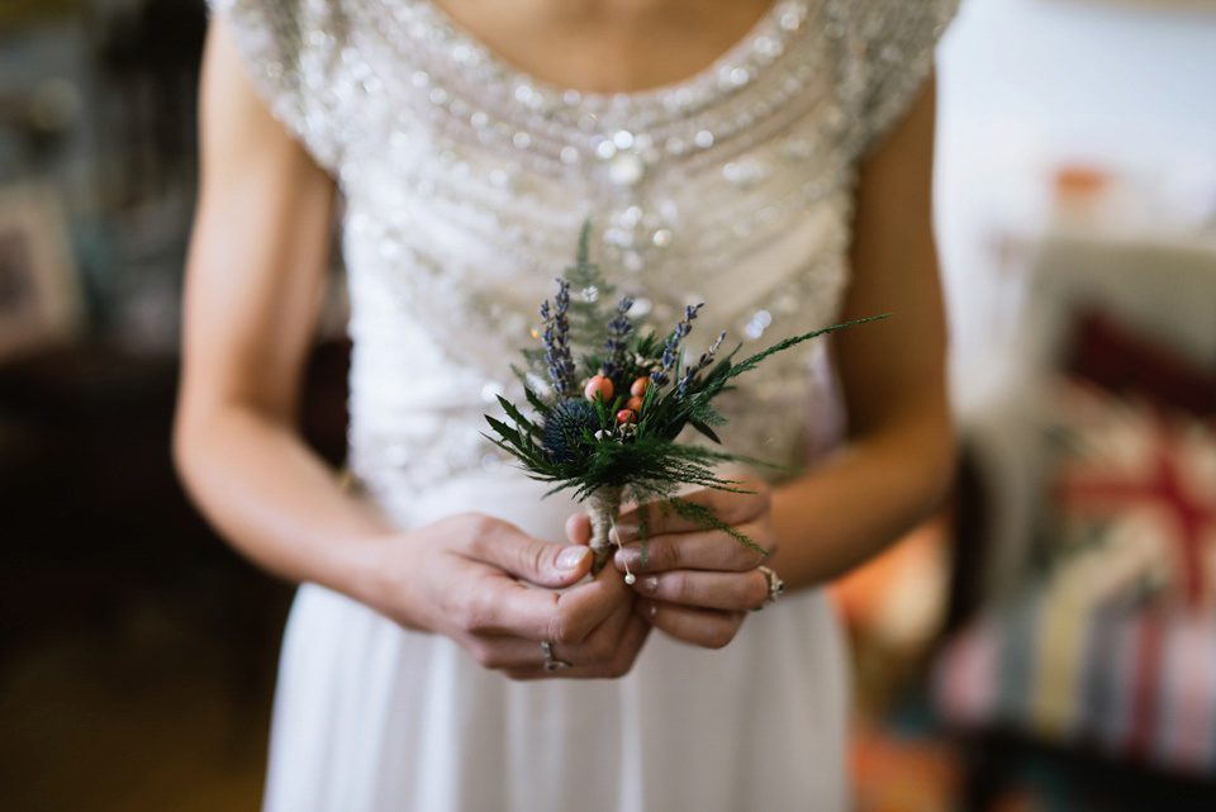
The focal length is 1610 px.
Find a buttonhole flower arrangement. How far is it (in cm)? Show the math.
Pixel: (622, 407)
Edge pixels: (542, 304), (763, 551)
Span in pixels = sqrt((763 - 542)^2 + (551 - 304)^2) = 331 px
Actual span: about 12.4 cm
Distance = focal length * actual span / span in pixels = 1610 * 12.4 / 331 = 60.3 cm
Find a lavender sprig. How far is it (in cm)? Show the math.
Pixel: (559, 341)
Edge pixels: (557, 280), (563, 397)
Span in pixels = sqrt((563 - 557)^2 + (397 - 280)^2) = 117 px
Actual span: about 4.4 cm
Distance = focal length * actual span / span in pixels = 1610 * 4.4 / 117 = 60.5 cm
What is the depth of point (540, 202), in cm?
76.9
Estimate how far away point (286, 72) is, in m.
0.77
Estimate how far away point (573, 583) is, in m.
0.63
